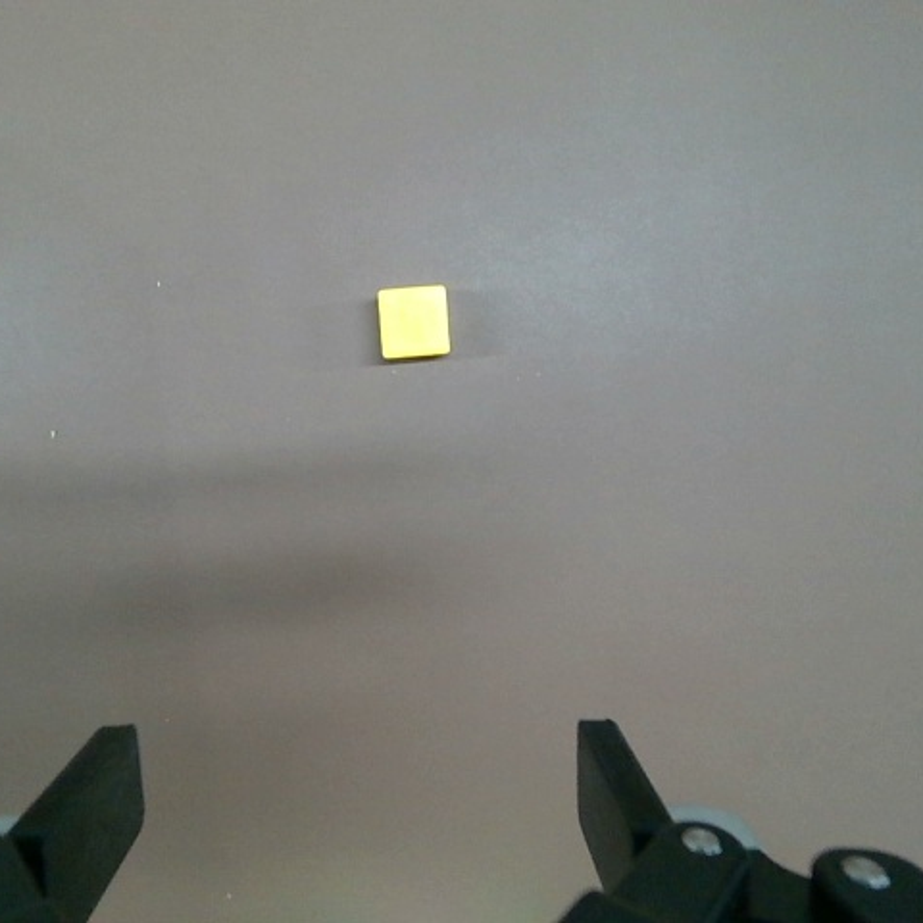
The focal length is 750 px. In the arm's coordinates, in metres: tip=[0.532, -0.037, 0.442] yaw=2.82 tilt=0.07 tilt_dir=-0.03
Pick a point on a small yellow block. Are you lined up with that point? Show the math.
Small yellow block: at (414, 327)
Going straight down, the gripper lands at: (426, 462)
Gap right in the image ≈ -0.007 m
Gap up in the image ≈ 0.106 m
Image right, in the arm's axes = (cos(yaw), sin(yaw)) = (cos(2.82), sin(2.82)) = (-0.949, 0.316)
Image up, in the arm's axes = (-sin(yaw), cos(yaw)) = (-0.316, -0.949)
Move = gap right · image right + gap up · image up = -0.007 · (-0.949, 0.316) + 0.106 · (-0.316, -0.949) = (-0.027, -0.103) m
New position = tip + move = (0.532, -0.037) + (-0.027, -0.103) = (0.505, -0.140) m
Distance to move = √((-0.027)² + (-0.103)²) = 0.106 m
Lined up (within 0.02 m)? 0.106 ≥ 0.02, so no
